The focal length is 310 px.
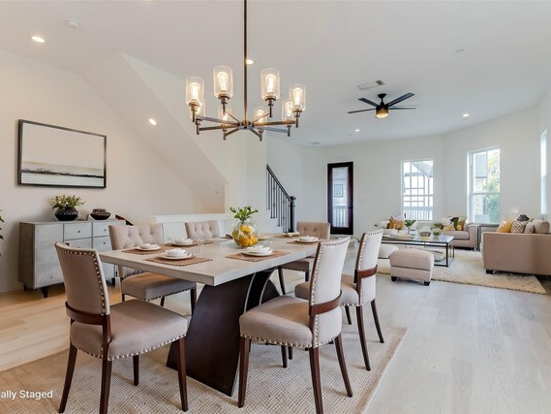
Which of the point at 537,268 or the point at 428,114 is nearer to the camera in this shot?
the point at 537,268

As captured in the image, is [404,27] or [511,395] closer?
[511,395]

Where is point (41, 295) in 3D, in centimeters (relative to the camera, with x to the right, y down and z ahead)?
(-281, 106, 372)

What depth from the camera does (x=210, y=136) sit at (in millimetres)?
5026

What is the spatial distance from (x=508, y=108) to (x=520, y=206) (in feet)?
6.58

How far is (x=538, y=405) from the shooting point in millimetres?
1724

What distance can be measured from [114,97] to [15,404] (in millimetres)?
4078

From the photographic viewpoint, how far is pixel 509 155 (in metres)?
6.64

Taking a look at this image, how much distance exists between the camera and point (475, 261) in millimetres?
5792

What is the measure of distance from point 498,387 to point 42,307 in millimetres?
4101

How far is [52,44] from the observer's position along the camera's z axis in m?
3.58

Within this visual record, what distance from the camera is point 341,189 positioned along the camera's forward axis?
982cm

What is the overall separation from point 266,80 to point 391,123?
5448 mm

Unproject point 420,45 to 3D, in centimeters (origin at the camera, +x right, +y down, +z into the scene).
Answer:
(165, -184, 354)

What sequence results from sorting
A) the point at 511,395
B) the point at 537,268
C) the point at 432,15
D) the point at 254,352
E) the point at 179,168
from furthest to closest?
the point at 179,168 > the point at 537,268 > the point at 432,15 > the point at 254,352 > the point at 511,395

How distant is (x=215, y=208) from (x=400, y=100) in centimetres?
371

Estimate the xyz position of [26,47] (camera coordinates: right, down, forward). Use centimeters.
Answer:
(-295, -189, 368)

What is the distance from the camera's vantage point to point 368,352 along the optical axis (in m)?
2.32

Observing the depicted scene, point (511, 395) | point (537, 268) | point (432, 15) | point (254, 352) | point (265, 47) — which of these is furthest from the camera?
point (537, 268)

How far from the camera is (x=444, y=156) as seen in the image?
8.25 m

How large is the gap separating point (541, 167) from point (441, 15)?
14.9 feet

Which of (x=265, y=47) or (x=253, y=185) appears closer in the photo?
(x=265, y=47)

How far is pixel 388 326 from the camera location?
2.83m
